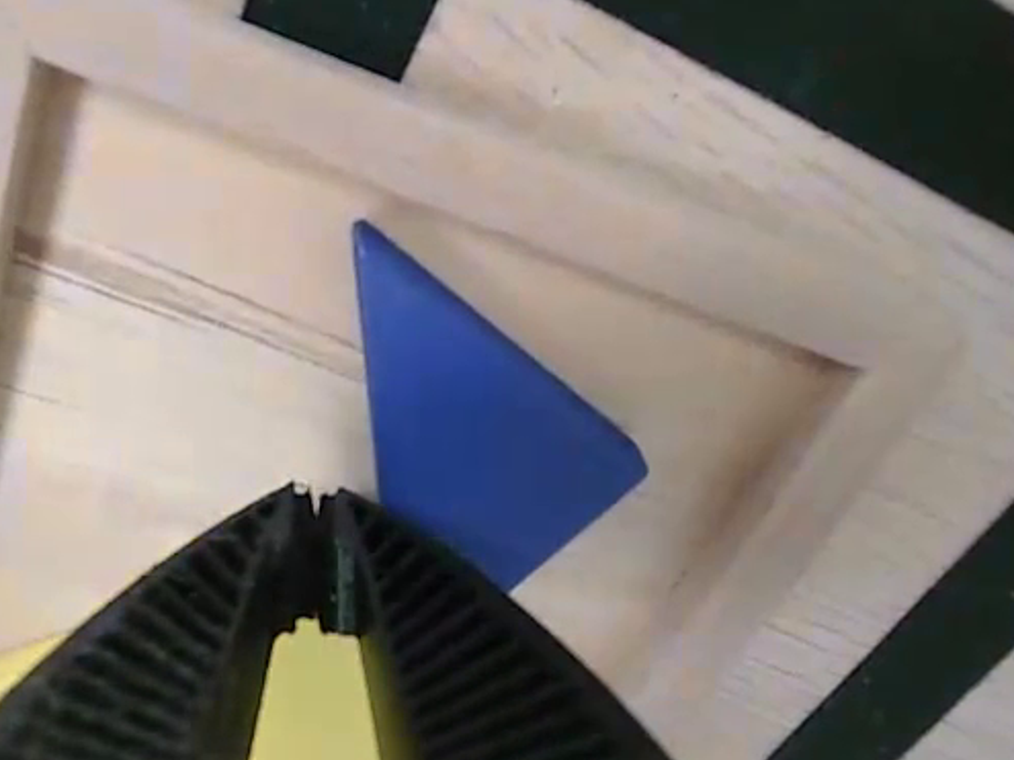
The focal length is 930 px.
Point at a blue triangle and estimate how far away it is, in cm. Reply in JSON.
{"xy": [494, 457], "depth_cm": 12.2}
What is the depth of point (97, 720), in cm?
8.9
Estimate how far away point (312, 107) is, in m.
0.106
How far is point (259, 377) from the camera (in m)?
0.123
